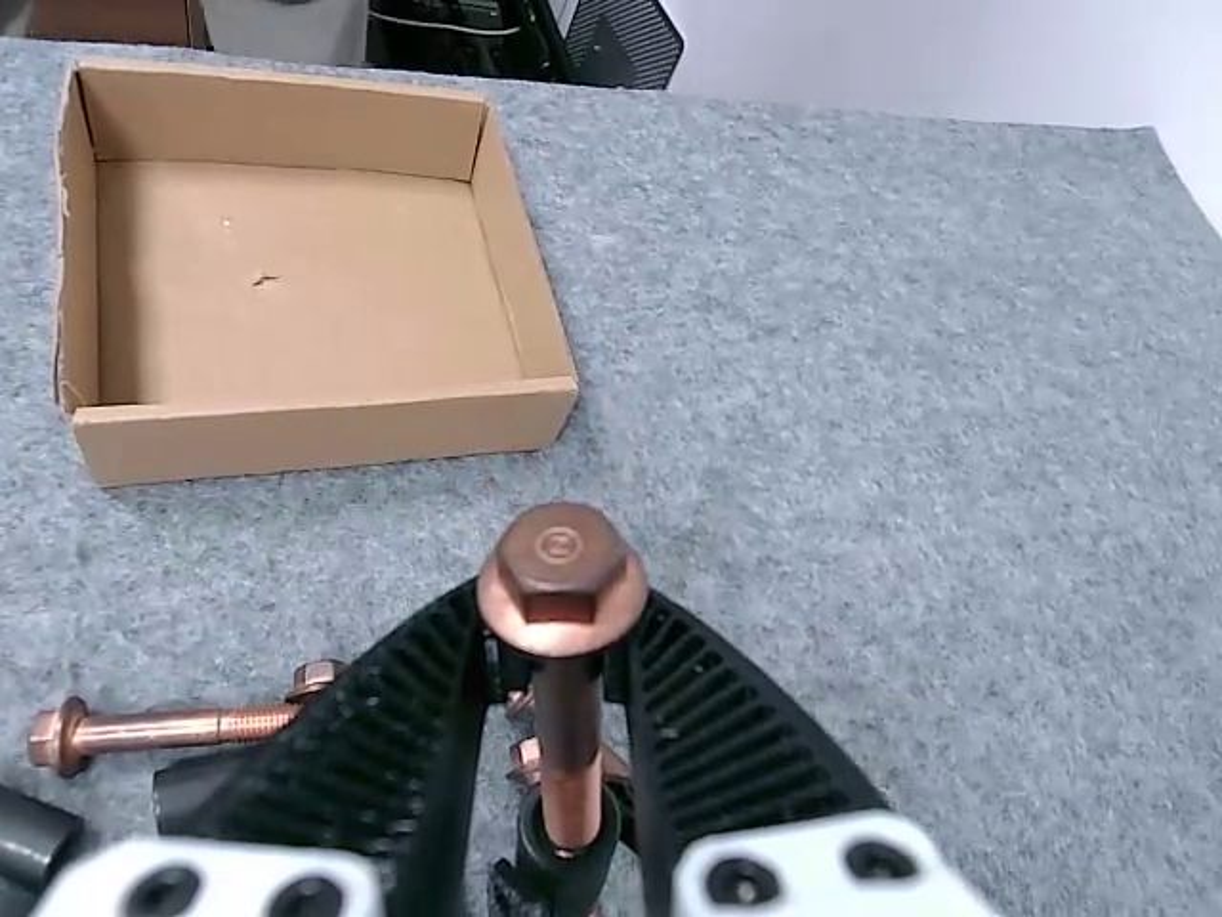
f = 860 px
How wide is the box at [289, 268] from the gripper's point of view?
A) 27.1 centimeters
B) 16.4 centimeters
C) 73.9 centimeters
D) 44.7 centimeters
B) 16.4 centimeters
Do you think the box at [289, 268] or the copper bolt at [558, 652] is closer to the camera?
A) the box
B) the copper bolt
B) the copper bolt
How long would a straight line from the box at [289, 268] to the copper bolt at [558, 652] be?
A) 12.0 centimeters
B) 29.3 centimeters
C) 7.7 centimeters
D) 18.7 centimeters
B) 29.3 centimeters
